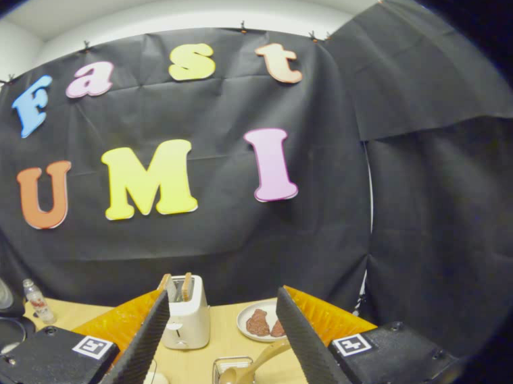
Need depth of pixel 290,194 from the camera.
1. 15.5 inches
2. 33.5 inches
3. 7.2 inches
2
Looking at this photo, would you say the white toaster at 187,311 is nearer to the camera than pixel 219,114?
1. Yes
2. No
1
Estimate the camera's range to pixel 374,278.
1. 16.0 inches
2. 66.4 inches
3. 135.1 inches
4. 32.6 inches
4
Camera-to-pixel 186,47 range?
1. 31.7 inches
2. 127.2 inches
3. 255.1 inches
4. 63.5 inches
1
